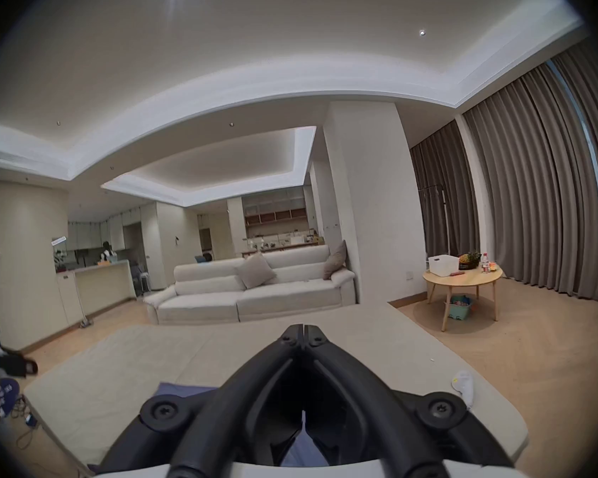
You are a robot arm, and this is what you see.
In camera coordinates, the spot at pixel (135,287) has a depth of thirteen feet.
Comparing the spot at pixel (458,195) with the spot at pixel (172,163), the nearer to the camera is the spot at pixel (458,195).
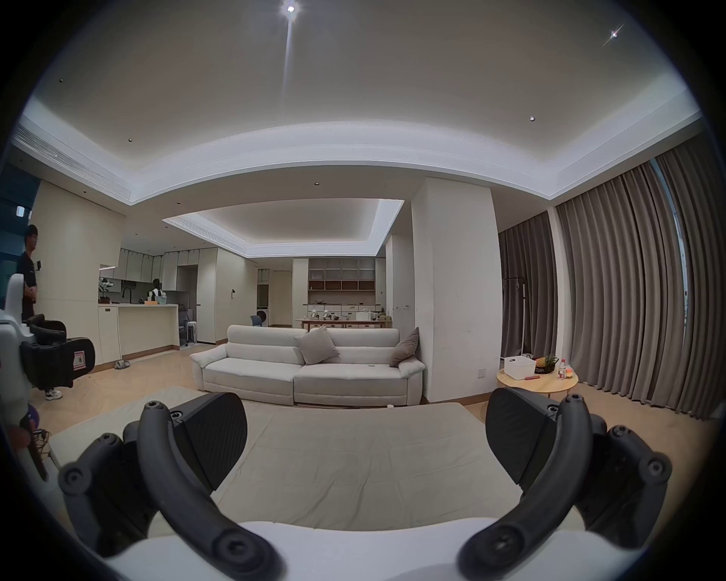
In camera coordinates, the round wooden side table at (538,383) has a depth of four feet.
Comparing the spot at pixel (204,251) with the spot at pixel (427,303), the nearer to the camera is the spot at pixel (427,303).
